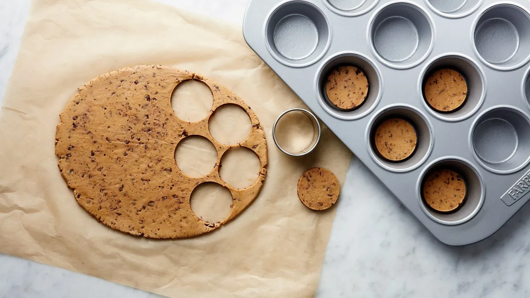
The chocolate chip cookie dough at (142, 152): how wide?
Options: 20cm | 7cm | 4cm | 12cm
20cm
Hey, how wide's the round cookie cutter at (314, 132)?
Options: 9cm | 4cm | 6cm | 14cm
6cm
